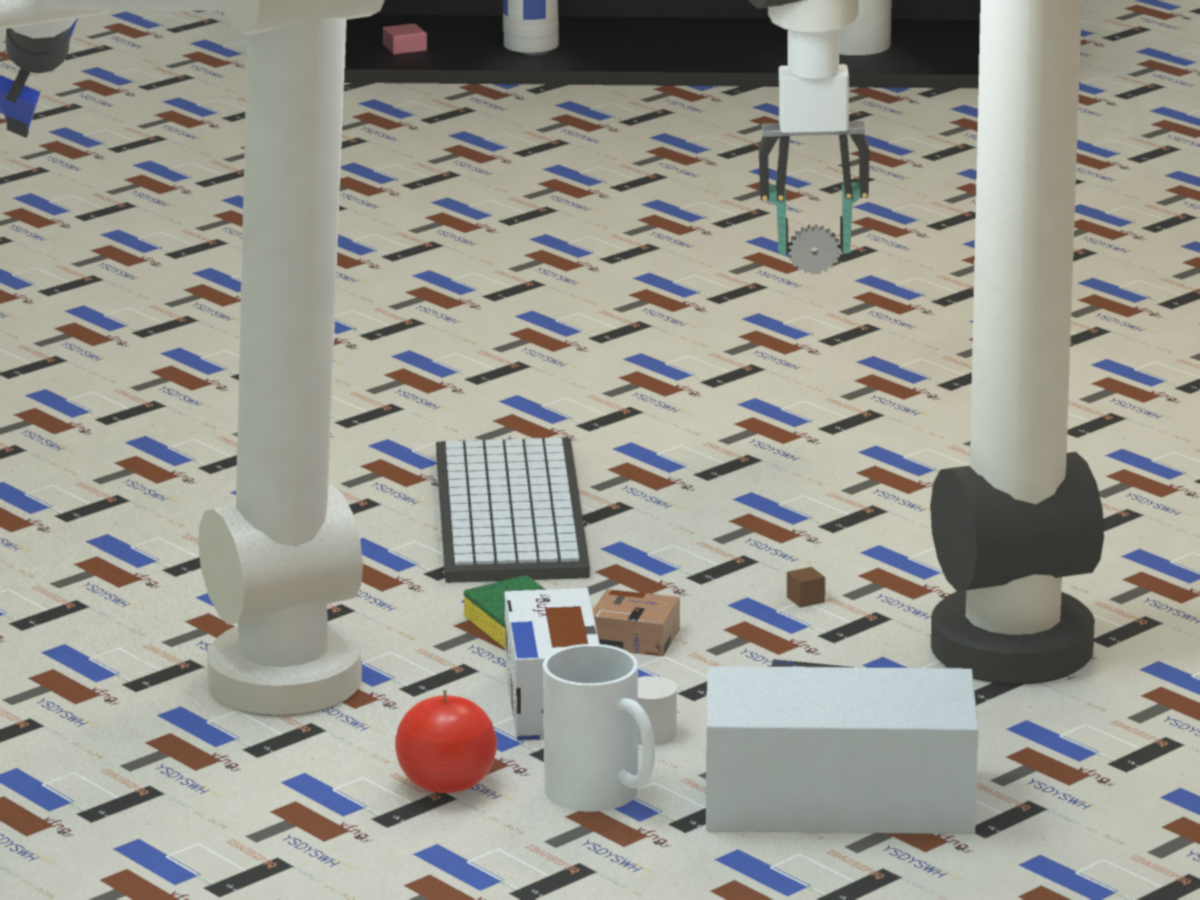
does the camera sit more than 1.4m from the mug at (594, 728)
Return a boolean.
true
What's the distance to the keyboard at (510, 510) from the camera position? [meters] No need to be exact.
3.9m
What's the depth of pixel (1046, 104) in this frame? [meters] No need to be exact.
3.4m
